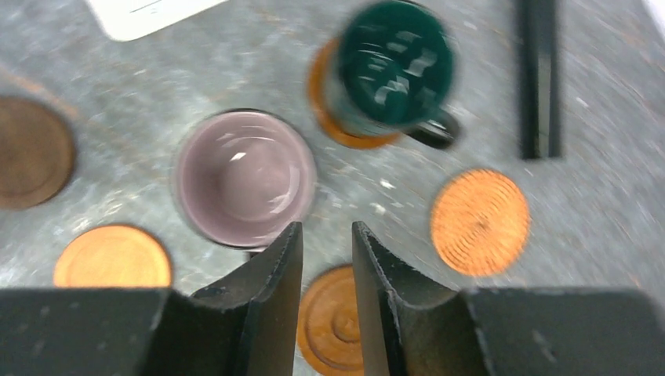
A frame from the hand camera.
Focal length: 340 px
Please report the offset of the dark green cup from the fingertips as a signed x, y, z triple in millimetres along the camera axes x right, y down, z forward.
(52, -122, 133)
